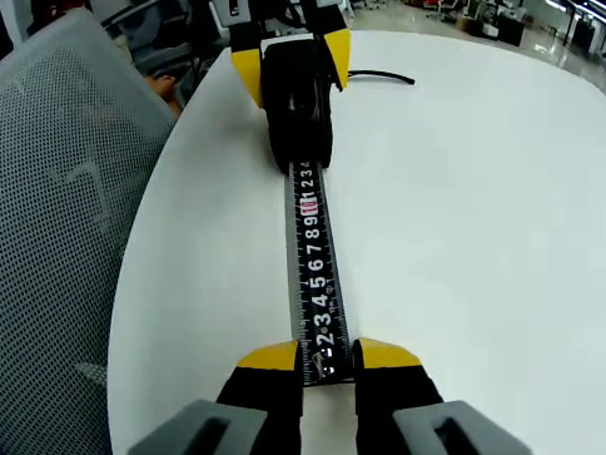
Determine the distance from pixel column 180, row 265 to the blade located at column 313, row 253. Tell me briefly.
~3.6 inches
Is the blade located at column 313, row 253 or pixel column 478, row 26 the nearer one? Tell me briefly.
The blade located at column 313, row 253.
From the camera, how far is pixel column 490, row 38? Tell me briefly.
Estimated at 97.3 inches.
